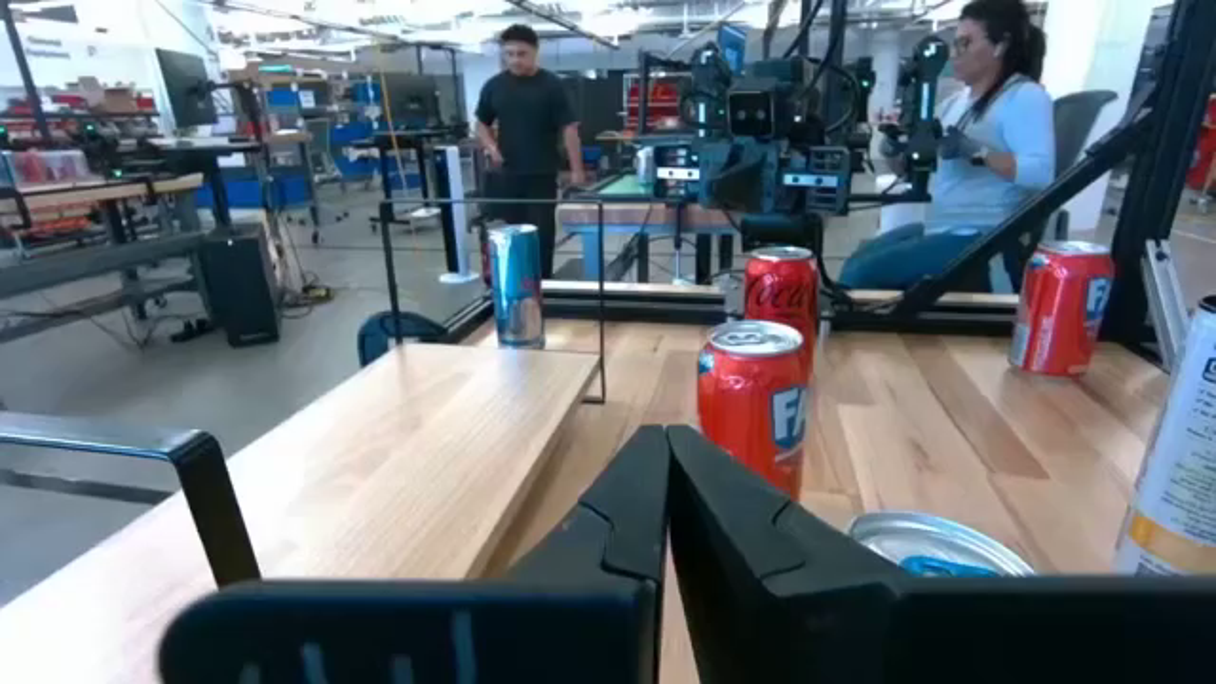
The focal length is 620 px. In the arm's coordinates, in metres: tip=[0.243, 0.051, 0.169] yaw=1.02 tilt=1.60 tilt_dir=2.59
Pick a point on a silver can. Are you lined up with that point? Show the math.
Silver can: pixel (1167, 538)
Going straight down, the gripper lands: below the image
Gap right in the image ≈ 0.249 m
Gap up in the image ≈ 0.149 m
Image right, in the arm's axes = (cos(yaw), sin(yaw)) = (cos(1.02), sin(1.02)) = (0.523, 0.852)
Image up, in the arm's axes = (-sin(yaw), cos(yaw)) = (-0.852, 0.523)
Move = gap right * image right + gap up * image up = 0.249 * (0.523, 0.852) + 0.149 * (-0.852, 0.523) = (0.003, 0.290) m
Goal = tip + move = (0.243, 0.051) + (0.003, 0.290) = (0.246, 0.341) m
Length of the move = sqrt(0.003^2 + 0.290^2) = 0.290 m
Lined up (within 0.02 m)? 0.290 >= 0.02, so no
